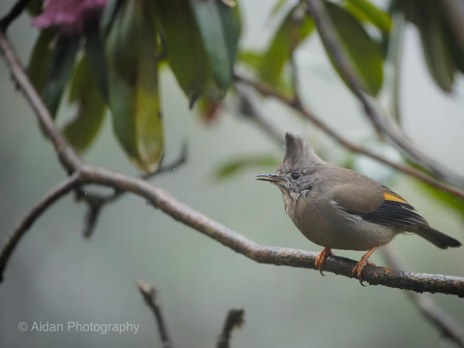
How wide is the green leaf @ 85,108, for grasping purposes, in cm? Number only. 3.0
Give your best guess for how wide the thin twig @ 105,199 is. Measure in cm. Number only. 0.6
